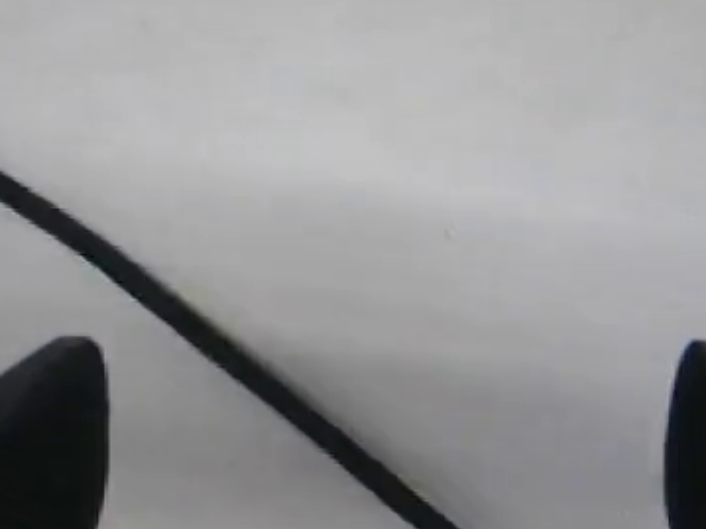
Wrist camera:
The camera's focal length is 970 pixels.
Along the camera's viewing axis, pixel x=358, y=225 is 11 inches out.
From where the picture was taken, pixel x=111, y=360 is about 11 inches away.
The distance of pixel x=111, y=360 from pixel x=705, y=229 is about 7 inches.
